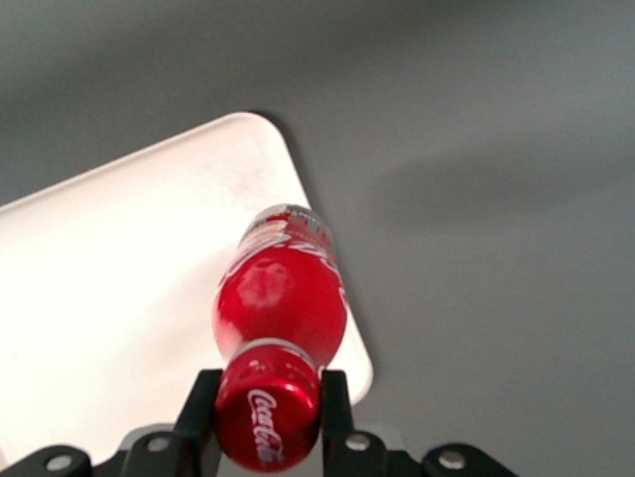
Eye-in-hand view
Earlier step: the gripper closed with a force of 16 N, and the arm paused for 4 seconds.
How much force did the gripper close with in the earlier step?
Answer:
16 N
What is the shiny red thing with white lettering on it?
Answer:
A Coca-Cola bottle
What's the as-the-crow-flies distance from the spot at <318, 356> to the coke bottle at <277, 308> (cm)? No need to be exact. Number only.
Answer:
2
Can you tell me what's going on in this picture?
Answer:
A black gripper is around the capped end of a red Coca-Cola bottle, which lies over the edge of a white tray on a grey surface.
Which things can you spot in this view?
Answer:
A red Coca-Cola bottle, a white tray, a black gripper and a grey surface.
